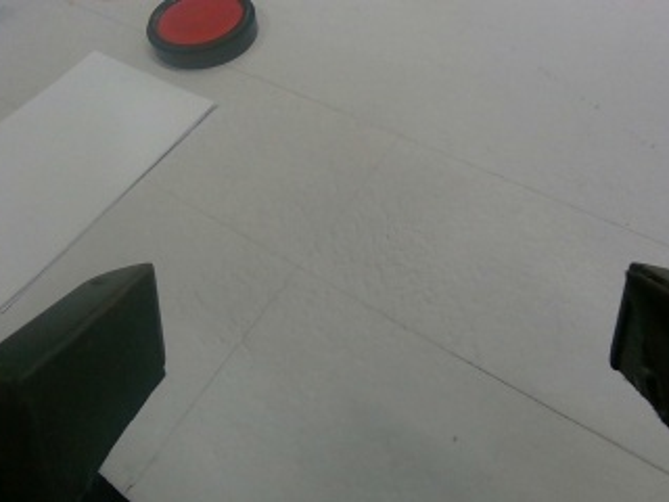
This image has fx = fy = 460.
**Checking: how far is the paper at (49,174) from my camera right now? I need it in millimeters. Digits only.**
245

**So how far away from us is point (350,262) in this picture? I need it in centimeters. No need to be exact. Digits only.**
20

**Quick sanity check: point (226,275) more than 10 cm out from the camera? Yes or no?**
yes

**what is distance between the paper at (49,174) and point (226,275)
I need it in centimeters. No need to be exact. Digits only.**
12

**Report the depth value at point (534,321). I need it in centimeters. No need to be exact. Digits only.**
18

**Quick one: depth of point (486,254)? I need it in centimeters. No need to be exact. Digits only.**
20

